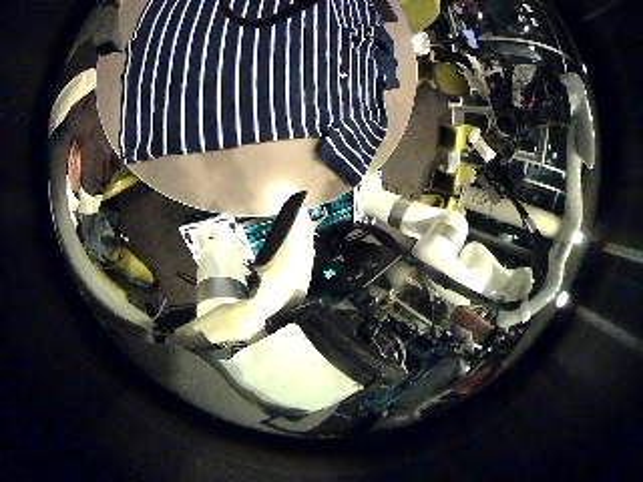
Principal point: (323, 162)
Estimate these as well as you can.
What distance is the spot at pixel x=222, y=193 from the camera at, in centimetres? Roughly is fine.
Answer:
Approx. 22cm.
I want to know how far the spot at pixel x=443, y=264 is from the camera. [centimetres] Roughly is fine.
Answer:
Approx. 19cm.
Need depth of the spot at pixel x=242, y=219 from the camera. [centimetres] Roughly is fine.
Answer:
Approx. 30cm.
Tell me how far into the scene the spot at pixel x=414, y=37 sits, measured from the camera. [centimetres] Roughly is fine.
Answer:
Approx. 110cm.
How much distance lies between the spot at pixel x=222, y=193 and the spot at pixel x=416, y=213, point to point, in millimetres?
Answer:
Approx. 419mm.
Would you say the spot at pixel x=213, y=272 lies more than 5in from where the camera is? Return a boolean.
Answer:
True
